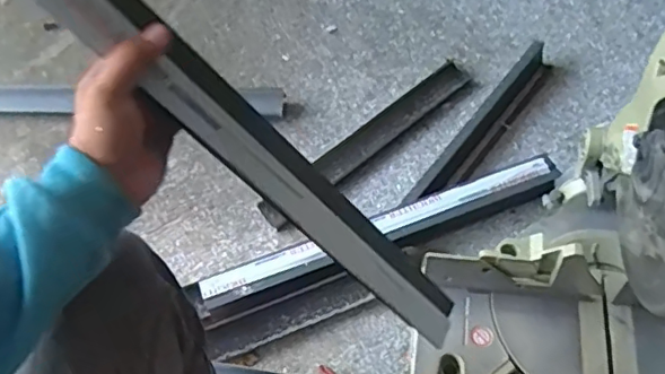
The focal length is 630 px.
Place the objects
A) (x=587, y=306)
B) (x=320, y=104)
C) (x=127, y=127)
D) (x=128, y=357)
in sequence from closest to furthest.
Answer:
(x=127, y=127)
(x=128, y=357)
(x=587, y=306)
(x=320, y=104)

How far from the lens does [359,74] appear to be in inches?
44.96

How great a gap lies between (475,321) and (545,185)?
25.7 centimetres

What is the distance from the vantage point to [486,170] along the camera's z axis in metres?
0.979

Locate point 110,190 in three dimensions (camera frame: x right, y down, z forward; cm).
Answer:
(-14.6, 0.2, 42.1)

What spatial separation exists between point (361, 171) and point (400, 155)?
72 mm

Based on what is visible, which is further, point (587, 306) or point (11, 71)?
point (11, 71)

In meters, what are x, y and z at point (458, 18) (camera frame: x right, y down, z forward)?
(0.241, -0.320, 1.191)

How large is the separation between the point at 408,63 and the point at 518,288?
0.514m

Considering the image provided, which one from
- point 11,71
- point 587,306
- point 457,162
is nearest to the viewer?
point 587,306

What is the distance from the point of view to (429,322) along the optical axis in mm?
612

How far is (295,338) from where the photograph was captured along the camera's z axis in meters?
0.864

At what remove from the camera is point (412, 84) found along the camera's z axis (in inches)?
43.74

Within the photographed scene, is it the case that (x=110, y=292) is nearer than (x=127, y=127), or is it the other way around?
(x=127, y=127)

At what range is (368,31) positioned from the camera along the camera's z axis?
1198mm

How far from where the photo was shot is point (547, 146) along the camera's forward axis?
39.66 inches

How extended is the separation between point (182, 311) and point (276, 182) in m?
0.138

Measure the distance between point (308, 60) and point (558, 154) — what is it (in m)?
0.483

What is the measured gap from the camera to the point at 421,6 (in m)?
1.227

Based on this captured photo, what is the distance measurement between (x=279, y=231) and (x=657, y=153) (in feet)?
1.851

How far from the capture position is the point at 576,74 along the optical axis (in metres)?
1.097

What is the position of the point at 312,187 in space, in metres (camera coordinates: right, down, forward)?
(-0.017, 0.000, 0.536)

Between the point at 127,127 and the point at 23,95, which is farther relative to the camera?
the point at 23,95
